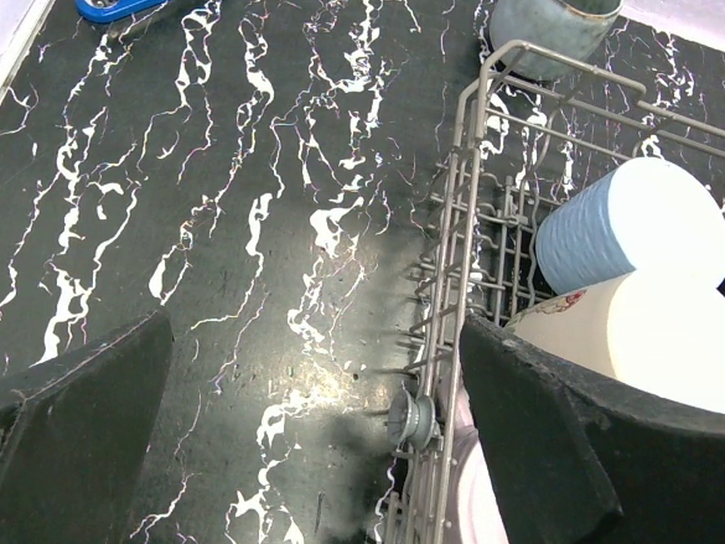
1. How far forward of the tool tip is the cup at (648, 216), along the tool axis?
14.9 cm
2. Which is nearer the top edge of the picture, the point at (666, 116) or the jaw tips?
the point at (666, 116)
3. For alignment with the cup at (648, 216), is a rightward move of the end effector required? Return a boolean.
true
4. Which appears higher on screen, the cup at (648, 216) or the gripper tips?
the cup at (648, 216)
